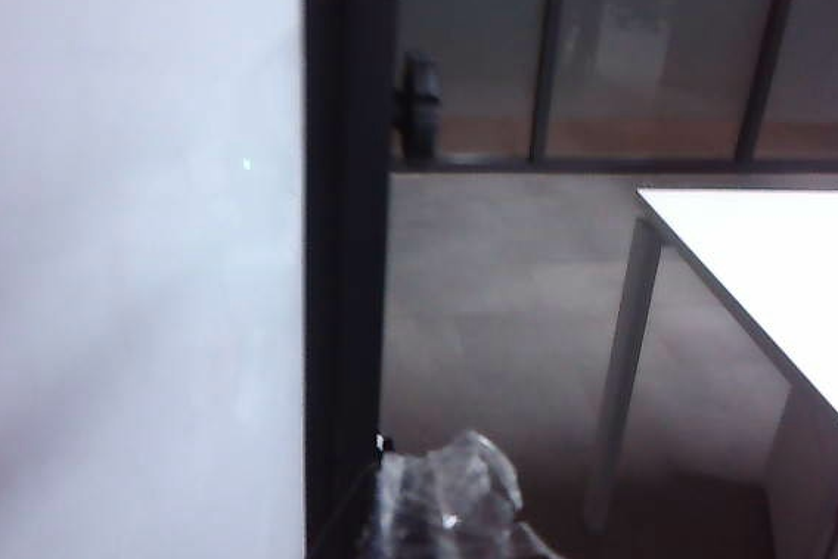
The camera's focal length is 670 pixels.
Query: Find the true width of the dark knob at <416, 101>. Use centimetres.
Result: Something like 1.7 cm.
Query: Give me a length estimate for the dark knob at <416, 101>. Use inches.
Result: close to 1.7 in
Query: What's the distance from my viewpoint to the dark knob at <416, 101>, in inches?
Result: Roughly 10.5 in from the viewpoint.
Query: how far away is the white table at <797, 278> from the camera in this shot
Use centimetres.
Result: Estimated at 92.4 cm.
